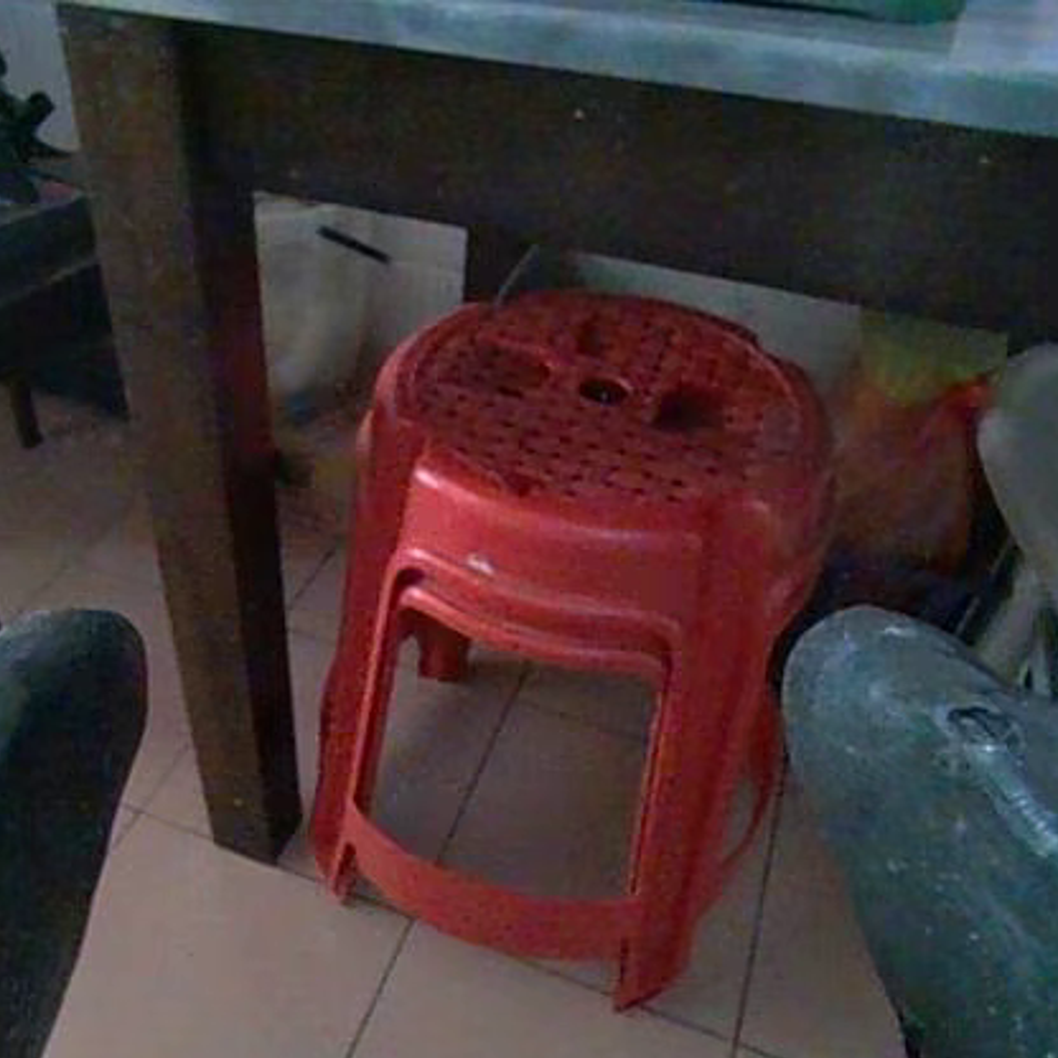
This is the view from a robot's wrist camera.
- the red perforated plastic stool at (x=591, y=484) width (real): 27.3 centimeters
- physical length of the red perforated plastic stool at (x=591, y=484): 49.2 centimeters
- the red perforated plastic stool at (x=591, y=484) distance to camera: 57.7 centimeters
